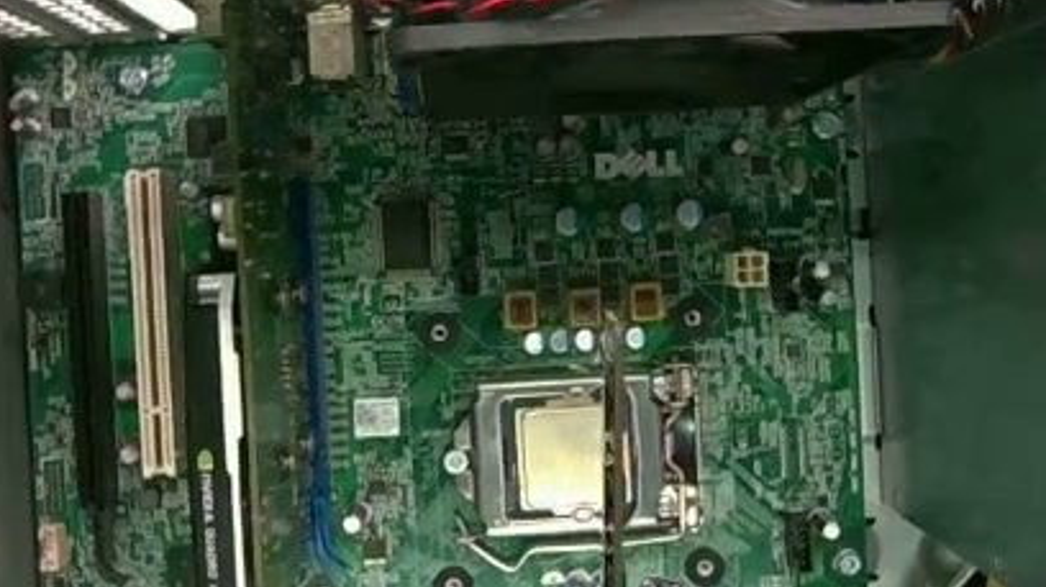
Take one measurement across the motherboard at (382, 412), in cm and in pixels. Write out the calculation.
True span ≈ 24.1 cm
Opposite edges: (31, 421), (854, 400)
Span in pixels = √((854 − 31)² + (421 − 400)²) = 823 px
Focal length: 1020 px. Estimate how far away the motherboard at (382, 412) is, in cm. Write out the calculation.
Depth = focal length × true span ÷ span in pixels = 1020 × 24.1 ÷ 823 = 29.9 cm
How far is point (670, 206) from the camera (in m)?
0.30
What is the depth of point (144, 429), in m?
0.28
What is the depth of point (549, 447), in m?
0.29
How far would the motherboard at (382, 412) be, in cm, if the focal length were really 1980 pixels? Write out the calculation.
Depth = focal length × true span ÷ span in pixels = 1980 × 24.1 ÷ 823 = 58.0 cm
